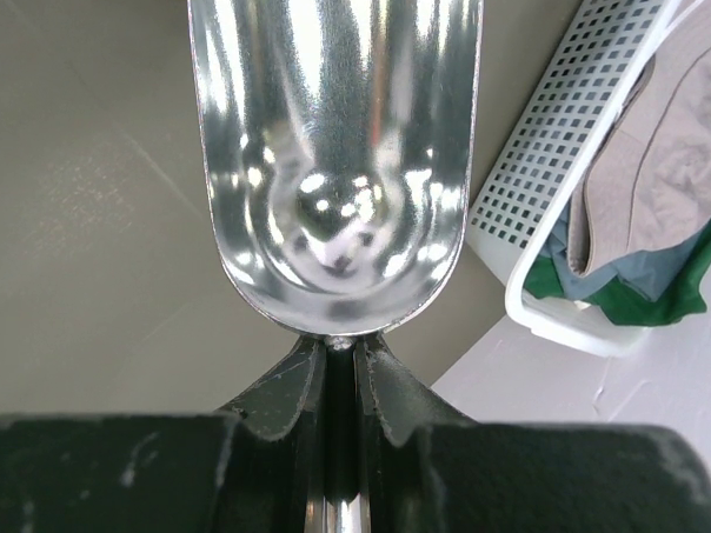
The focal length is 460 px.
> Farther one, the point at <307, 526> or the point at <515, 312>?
The point at <515, 312>
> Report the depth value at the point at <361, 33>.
Around 3.7 inches
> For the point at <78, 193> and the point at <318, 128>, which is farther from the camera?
The point at <78, 193>
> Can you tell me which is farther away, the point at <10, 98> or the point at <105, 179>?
The point at <105, 179>
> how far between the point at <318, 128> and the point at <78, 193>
Around 8.5 inches
